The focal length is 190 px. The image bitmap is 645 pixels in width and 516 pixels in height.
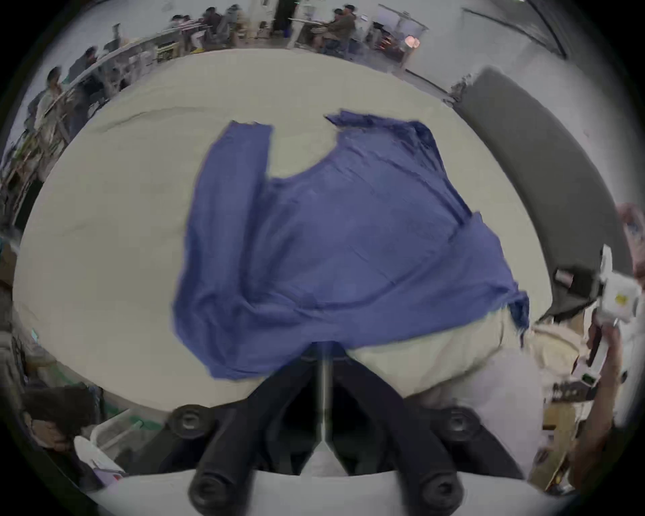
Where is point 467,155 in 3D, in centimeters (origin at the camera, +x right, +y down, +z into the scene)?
(51.5, -36.8, 48.8)

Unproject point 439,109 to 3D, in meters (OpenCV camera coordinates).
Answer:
(0.612, -0.781, 0.675)

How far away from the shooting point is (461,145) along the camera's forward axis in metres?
0.512

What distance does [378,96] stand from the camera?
18.77 inches

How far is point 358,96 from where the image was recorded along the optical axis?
0.430 m

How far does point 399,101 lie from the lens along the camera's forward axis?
51.5cm

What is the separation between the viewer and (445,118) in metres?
0.622

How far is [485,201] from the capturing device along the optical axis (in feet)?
1.277

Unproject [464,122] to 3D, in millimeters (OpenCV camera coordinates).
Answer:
(890, -857, 776)

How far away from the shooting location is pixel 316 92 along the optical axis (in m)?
0.382

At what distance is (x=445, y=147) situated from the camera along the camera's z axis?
440mm

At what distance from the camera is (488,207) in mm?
384
